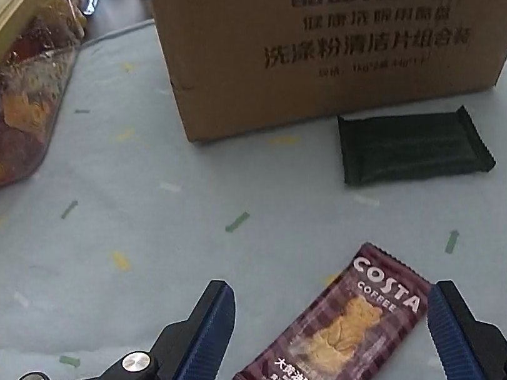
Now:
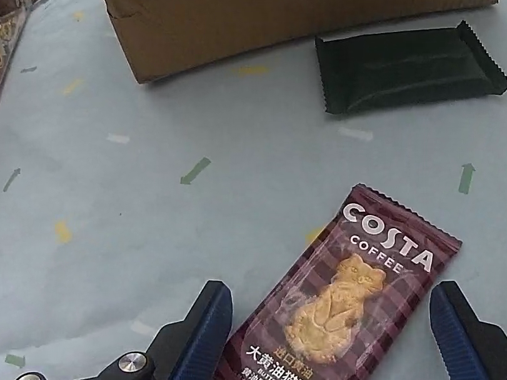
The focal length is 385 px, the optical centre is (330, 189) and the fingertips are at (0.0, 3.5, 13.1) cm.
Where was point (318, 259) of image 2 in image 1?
[332, 297]
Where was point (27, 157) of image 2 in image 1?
[84, 192]
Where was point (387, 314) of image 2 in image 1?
[382, 341]
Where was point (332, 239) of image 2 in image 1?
[343, 283]
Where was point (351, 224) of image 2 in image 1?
[359, 273]
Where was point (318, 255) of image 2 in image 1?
[332, 294]
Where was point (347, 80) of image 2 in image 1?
[362, 156]
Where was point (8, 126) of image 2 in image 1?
[64, 162]
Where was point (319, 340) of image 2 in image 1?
[330, 356]
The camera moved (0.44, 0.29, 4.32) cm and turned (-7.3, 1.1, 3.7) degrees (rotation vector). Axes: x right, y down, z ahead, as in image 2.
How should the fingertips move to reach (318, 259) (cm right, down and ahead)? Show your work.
Same point in image 1: (332, 297)
Lens distortion: too large to triangulate
Estimated depth: about 12.8 cm
Right of the camera = (x - centre x) * depth / focal length = (318 - 330) * 12.8 / 385 = -0.4 cm
Down from the camera = (y - centre y) * depth / focal length = (259 - 189) * 12.8 / 385 = 2.3 cm
Offset = (right, down, depth) - fingertips = (-0.4, 2.3, 12.8) - (0.0, 3.5, 13.1) = (-0.4, -1.2, -0.3) cm
Between the fingers? maybe
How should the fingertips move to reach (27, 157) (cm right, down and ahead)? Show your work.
Same point in image 1: (84, 192)
Lens distortion: too large to triangulate
Estimated depth: about 15.8 cm
Right of the camera: about -16.1 cm
Down from the camera: about -1.7 cm
Offset = (right, down, depth) - fingertips = (-16.1, -1.7, 15.8) - (0.0, 3.5, 13.1) = (-16.1, -5.2, 2.7) cm
Between the fingers? no
